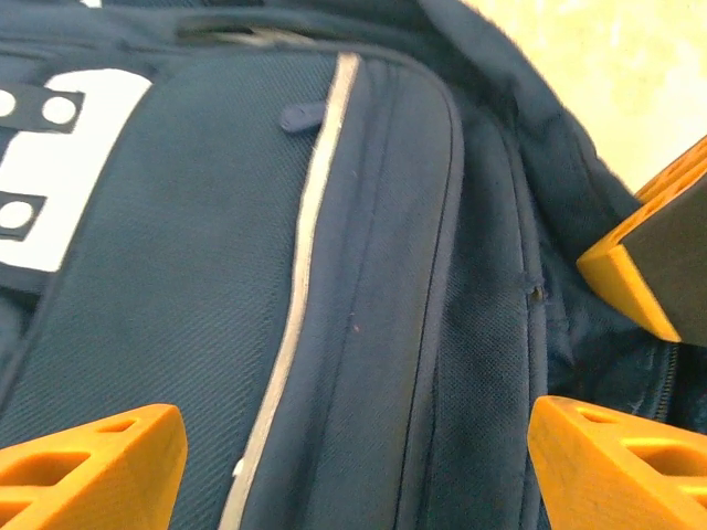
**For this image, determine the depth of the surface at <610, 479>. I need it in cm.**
6.6 centimetres

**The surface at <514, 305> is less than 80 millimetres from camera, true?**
nope

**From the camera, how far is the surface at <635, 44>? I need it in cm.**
26.1 centimetres

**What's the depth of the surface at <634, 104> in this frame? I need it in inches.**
9.8 inches

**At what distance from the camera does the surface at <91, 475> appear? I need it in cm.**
6.4 centimetres

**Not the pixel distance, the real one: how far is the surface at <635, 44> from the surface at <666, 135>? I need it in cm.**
6.5 centimetres

